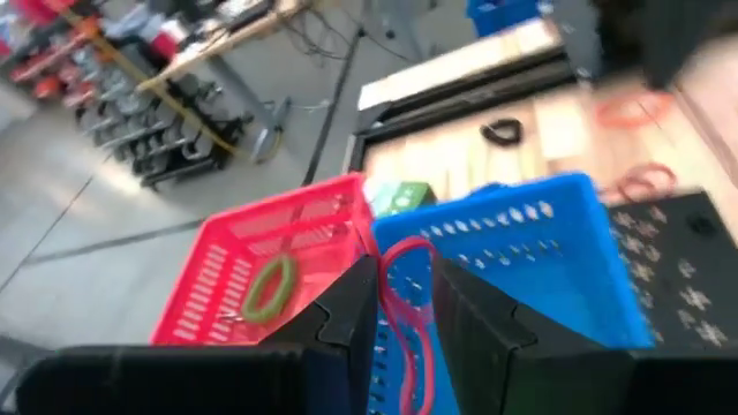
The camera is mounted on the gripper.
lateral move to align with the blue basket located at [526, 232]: right by 71 mm
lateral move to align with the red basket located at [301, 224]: left by 65 mm
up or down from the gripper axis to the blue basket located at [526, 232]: down
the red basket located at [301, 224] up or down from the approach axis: down
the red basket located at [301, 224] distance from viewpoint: 286 mm
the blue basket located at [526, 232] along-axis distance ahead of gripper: 85 mm
